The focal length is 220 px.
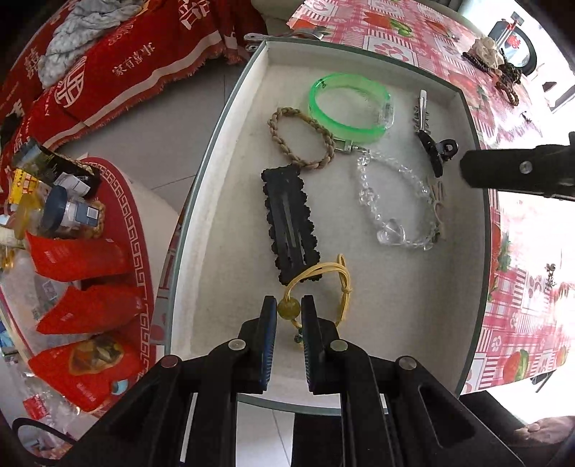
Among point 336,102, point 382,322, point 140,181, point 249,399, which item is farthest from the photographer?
point 140,181

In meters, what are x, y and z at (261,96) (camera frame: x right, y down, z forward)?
(-0.025, -0.132, 0.163)

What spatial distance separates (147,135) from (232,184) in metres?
0.96

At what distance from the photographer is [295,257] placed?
13.9 centimetres

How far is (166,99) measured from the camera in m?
0.77

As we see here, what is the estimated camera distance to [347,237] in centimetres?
14.6

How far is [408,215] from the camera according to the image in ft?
0.48

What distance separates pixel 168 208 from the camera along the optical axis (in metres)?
0.56

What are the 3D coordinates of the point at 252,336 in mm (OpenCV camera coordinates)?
(-15, 37, 84)

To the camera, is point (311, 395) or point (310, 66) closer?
point (311, 395)

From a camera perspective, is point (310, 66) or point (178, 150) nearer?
point (310, 66)

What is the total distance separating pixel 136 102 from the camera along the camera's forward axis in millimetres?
698

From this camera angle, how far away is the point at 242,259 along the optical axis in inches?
5.79

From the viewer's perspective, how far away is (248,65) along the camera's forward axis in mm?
138

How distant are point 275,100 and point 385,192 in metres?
0.12

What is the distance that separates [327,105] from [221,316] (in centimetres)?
18.6

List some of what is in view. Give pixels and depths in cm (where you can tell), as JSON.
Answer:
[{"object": "yellow cord bracelet", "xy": [323, 283]}, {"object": "white tray", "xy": [413, 323], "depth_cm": 13.7}]

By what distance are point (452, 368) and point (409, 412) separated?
0.13m
